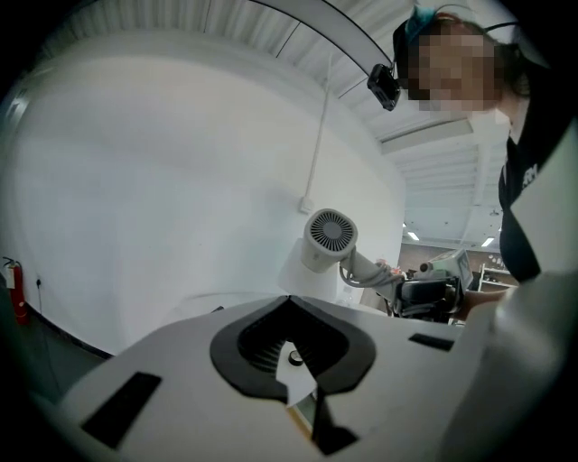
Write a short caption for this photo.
A wide-angle gripper view of a robot workspace, with a person standing at the right.

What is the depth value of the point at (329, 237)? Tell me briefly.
Roughly 176 mm.

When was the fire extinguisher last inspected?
The photo doesn't show when it was last inspected.

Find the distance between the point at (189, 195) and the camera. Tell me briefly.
About 565 mm.

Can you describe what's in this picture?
A fisheye view past dark gripper jaws shows a pale surface, a white wall, a robot arm with a round vented part, a red fire extinguisher on the left and a person in a cap with a blurred face on the right.

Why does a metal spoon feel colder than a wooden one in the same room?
Metal conducts heat away from your hand faster than wood does.

